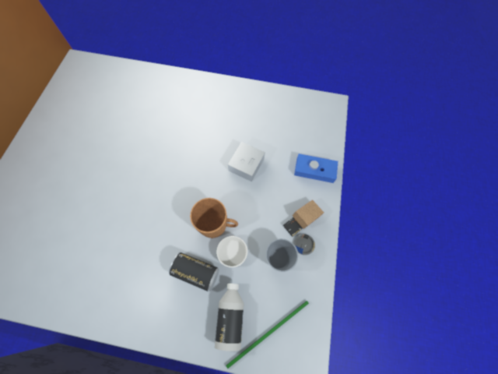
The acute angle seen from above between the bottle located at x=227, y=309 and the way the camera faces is 2 deg.
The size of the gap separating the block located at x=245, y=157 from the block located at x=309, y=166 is 10.6cm.
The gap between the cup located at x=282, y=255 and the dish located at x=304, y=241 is 2.5cm.
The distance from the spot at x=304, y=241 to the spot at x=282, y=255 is 7.7cm.
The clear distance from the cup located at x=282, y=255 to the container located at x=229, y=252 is 5.4cm.
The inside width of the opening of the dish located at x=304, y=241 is 5.1cm.
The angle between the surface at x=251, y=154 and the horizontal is 1 deg.
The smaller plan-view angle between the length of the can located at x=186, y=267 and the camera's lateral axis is 21 deg.
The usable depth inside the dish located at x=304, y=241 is 0.7cm.
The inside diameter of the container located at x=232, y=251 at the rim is 8.0cm.
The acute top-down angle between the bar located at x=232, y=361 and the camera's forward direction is 53 deg.
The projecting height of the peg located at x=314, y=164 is 1.2cm.
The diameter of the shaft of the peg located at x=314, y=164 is 2.7cm.
